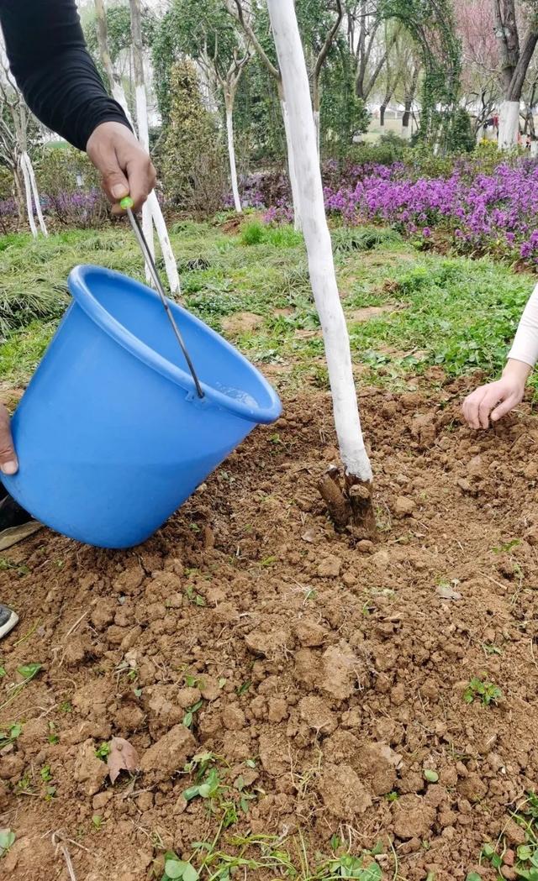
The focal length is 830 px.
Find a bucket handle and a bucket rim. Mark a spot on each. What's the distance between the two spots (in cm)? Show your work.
Bucket handle: pixel (159, 285), depth ≈ 103.9 cm
Bucket rim: pixel (160, 360), depth ≈ 101.3 cm
Gap in the image plane ≈ 9.6 cm
Depth gap = 103.9 - 101.3 = 2.6 cm
Straight-line distance = sqrt(gap in the image plane^2 + depth gap^2) = sqrt(9.6^2 + 2.6^2) = 9.9 cm
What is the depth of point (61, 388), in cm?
108.7
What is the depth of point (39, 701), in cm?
109.7
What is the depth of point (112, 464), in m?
1.082
